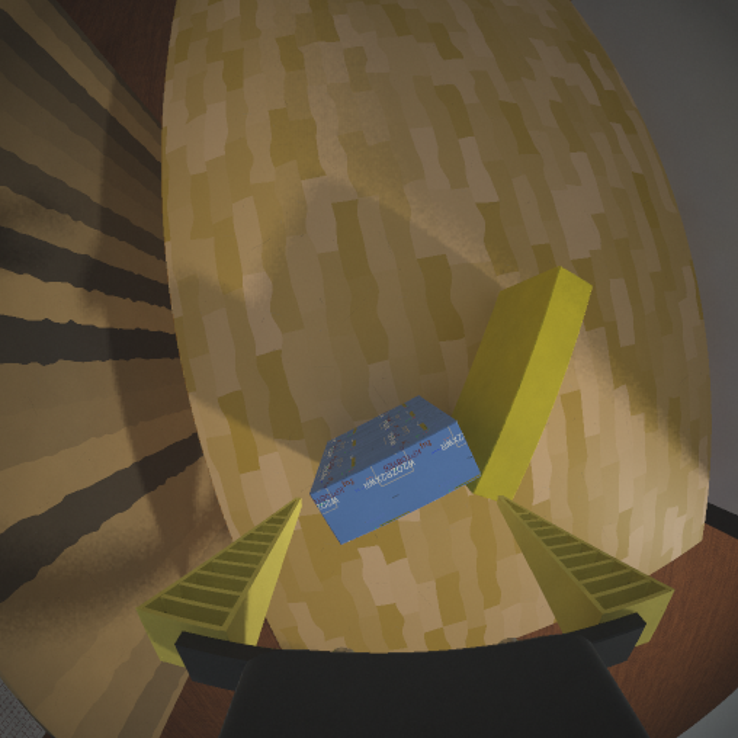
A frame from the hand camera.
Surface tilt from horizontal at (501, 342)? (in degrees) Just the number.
90
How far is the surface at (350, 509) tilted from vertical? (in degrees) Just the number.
90
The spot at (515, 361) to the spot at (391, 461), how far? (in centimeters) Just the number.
12.2
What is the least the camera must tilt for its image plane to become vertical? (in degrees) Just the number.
87
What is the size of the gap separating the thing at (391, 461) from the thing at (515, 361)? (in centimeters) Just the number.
0.8
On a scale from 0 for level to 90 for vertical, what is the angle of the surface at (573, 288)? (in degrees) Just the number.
0
